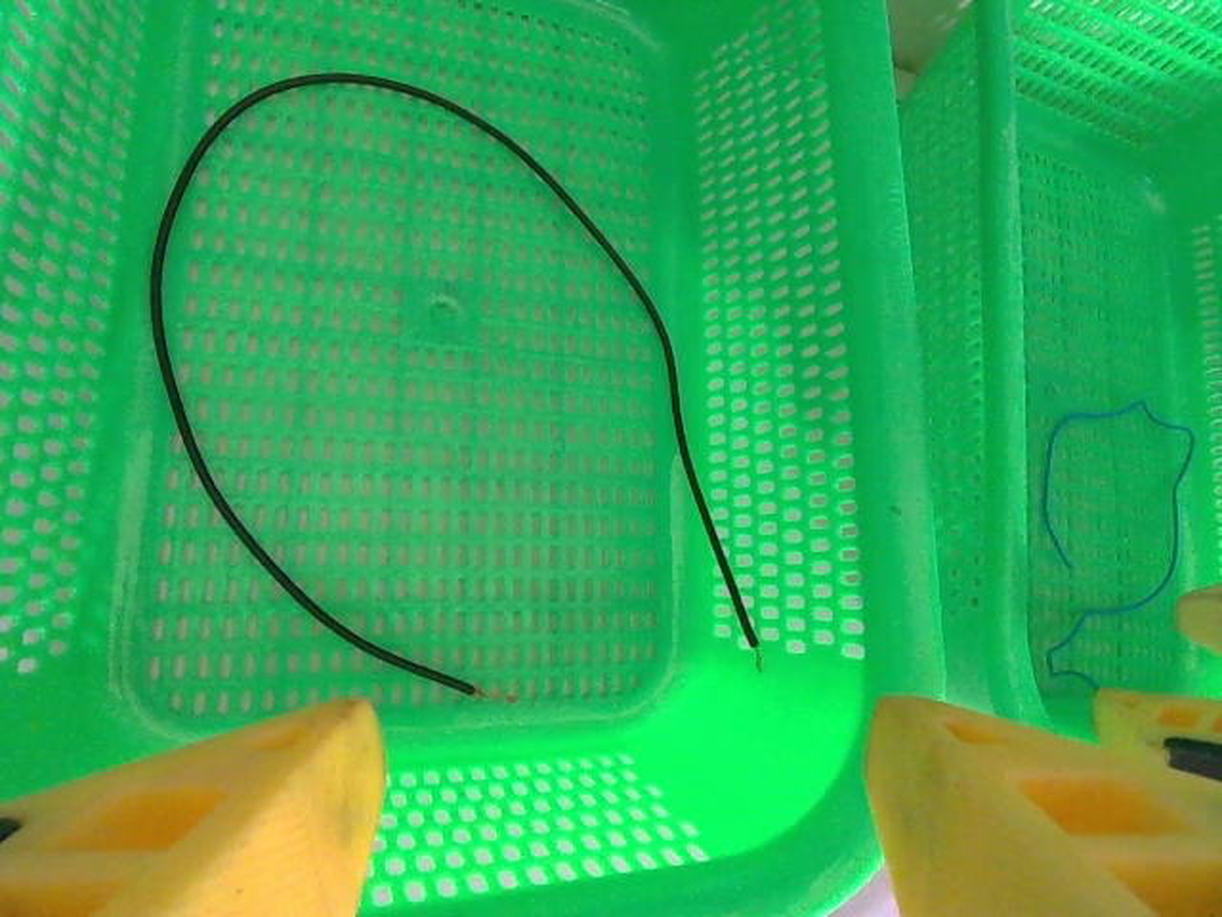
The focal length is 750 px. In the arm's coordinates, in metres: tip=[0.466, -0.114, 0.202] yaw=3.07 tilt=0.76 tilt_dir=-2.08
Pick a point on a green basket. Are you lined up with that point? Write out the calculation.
Green basket: at (422, 371)
Where the gripper would land if it went straight down: (431, 673)
Error right in the image ≈ -0.009 m
Error up in the image ≈ 0.106 m
Image right, in the arm's axes = (cos(yaw), sin(yaw)) = (cos(3.07), sin(3.07)) = (-0.997, 0.072)
Image up, in the arm's axes = (-sin(yaw), cos(yaw)) = (-0.072, -0.997)
Move = error right × image right + error up × image up = -0.009 × (-0.997, 0.072) + 0.106 × (-0.072, -0.997) = (0.001, -0.106) m
Target = tip + move = (0.466, -0.114) + (0.001, -0.106) = (0.467, -0.220) m
Length of the move = √(0.001² + (-0.106)²) = 0.106 m
Lined up (within 0.02 m)? 0.106 ≥ 0.02, so no
